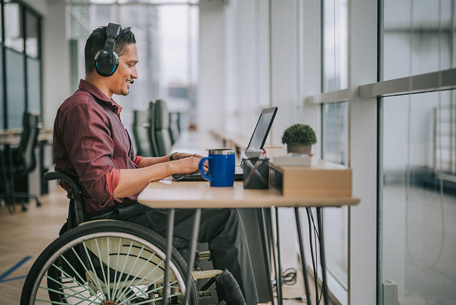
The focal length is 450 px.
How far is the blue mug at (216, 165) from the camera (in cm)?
144.3
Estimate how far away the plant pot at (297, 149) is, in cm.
143.8
